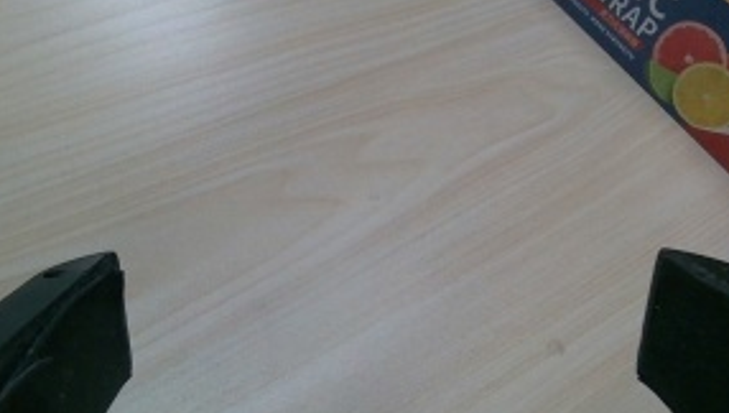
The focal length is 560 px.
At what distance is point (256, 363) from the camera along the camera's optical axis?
0.172 metres

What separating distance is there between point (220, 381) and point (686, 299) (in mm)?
130

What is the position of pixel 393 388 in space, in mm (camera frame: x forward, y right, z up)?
(176, 9, -59)

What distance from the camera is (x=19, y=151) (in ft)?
0.654

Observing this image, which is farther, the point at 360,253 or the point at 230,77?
the point at 230,77

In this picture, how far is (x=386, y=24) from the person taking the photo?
0.893 ft

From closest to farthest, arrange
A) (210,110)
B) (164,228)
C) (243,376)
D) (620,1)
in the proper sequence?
(243,376) < (164,228) < (210,110) < (620,1)

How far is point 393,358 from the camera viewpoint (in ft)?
0.594

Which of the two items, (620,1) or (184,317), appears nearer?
(184,317)

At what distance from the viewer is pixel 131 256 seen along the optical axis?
7.28 inches

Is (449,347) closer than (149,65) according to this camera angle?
Yes

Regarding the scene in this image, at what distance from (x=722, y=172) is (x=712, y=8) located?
6.9cm

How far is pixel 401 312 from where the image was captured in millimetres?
191

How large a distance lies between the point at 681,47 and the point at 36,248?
0.905 feet

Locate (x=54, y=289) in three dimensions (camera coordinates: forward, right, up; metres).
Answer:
(0.075, -0.044, -0.012)

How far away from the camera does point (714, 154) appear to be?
0.843 ft

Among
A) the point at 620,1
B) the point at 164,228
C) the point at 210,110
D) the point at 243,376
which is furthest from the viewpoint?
the point at 620,1

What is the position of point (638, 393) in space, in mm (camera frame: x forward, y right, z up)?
(188, 92, -63)

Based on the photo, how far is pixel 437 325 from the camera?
190 mm

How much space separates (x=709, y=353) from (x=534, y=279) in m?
0.126

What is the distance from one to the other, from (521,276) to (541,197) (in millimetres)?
39

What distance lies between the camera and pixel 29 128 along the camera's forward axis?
0.675ft

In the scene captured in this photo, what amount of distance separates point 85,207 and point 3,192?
30 mm
